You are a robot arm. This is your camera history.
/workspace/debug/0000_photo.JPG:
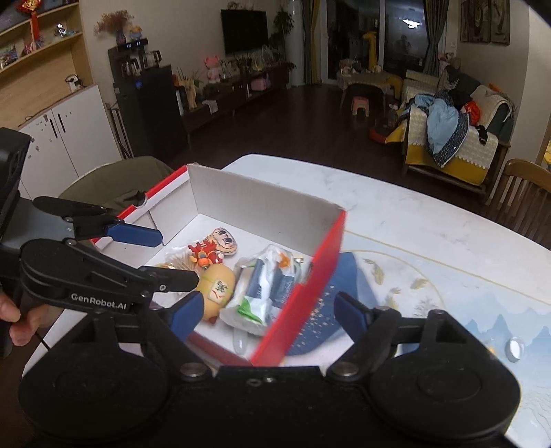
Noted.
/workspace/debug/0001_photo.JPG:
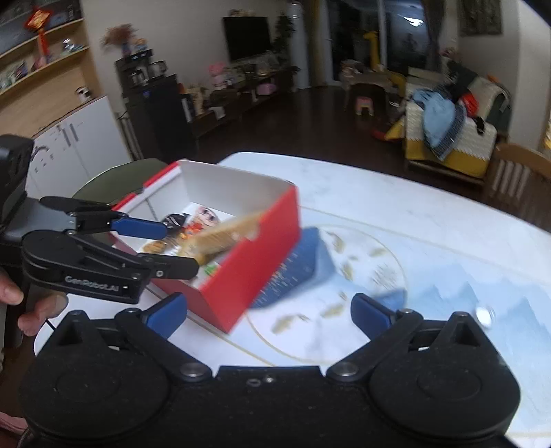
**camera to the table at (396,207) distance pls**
1.5 feet

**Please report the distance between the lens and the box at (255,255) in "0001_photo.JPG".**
1.1 feet

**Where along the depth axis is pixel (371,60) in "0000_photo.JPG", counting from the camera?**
11.1 feet

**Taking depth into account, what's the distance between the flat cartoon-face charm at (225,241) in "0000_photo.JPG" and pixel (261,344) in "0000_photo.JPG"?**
0.7 feet

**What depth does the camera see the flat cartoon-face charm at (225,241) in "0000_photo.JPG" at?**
1.3 feet

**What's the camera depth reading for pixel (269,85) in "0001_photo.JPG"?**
11.0 feet

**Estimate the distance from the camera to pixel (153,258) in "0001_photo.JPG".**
0.6 feet

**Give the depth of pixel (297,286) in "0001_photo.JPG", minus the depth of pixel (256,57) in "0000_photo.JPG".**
-9.2 feet

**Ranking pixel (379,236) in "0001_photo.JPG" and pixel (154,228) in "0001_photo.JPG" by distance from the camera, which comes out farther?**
pixel (379,236) in "0001_photo.JPG"

